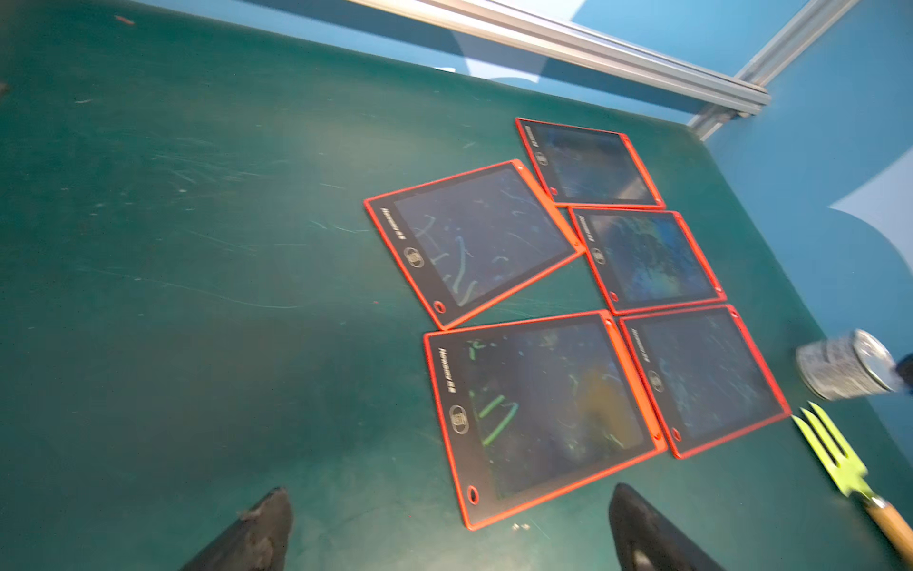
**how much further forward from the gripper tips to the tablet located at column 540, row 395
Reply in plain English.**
15.8 cm or so.

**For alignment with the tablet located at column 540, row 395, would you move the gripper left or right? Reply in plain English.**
Right for the tablet located at column 540, row 395.

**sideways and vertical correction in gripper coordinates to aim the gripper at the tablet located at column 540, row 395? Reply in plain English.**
It's 7.9 cm right and 10.8 cm down in the gripper's frame.

